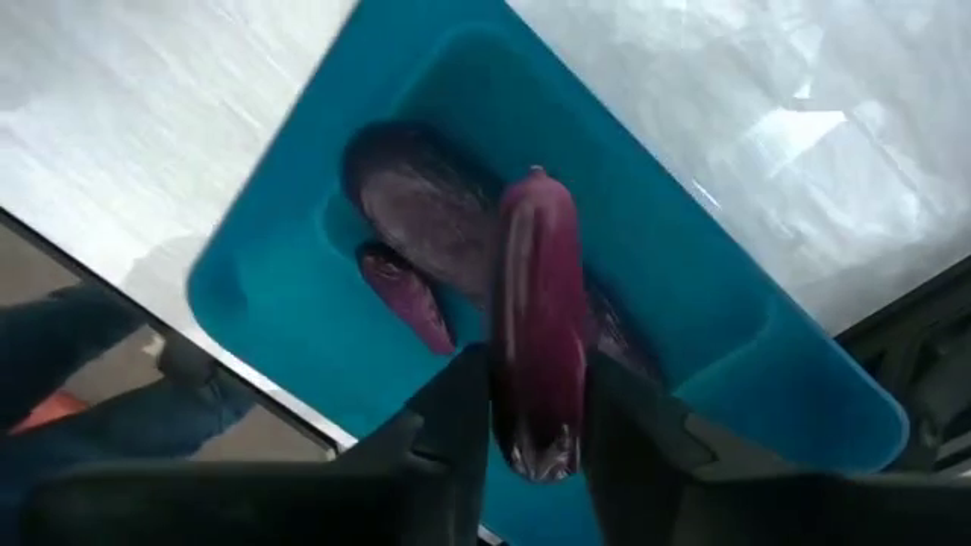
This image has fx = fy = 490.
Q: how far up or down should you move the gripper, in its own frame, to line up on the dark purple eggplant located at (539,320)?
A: Up 17 millimetres
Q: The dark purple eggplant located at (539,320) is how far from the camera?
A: Roughly 88 millimetres
